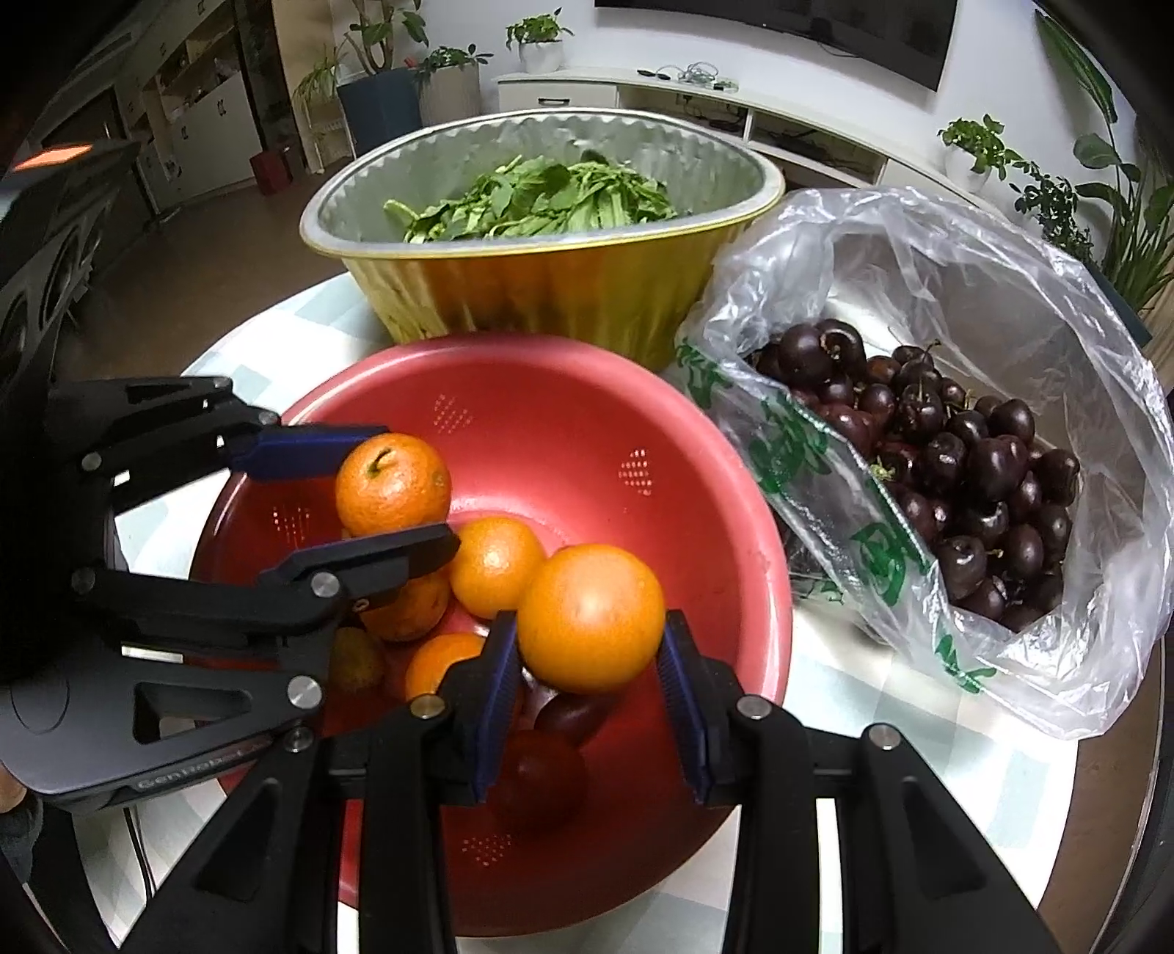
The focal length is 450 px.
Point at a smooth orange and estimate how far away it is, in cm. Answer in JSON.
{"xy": [593, 604], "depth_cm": 10.1}
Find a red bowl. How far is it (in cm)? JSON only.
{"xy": [560, 435], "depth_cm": 17.0}
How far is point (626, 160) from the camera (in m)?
0.252
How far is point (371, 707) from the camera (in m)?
0.139
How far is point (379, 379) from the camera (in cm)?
15.3
